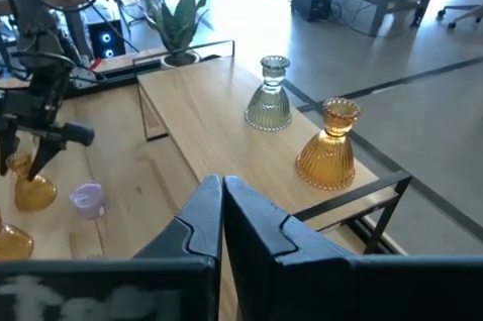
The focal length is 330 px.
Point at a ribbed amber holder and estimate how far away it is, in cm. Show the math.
Location: (324, 158)
Endpoints: (323, 188), (331, 98)
Span in the image = √((331 - 323)² + (188 - 98)²) = 90 px
Physical span ≈ 10.0 cm
Depth = focal length · physical span / span in the image = 330 · 10.0 / 90 = 36.7 cm
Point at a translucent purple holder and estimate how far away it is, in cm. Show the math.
Location: (87, 196)
Endpoints: (82, 184), (96, 216)
Span in the image = √((96 - 82)² + (216 - 184)²) = 35 px
Physical span ≈ 5.5 cm
Depth = focal length · physical span / span in the image = 330 · 5.5 / 35 = 51.9 cm
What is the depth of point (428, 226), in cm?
149.3
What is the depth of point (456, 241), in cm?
142.7
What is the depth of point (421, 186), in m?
1.68
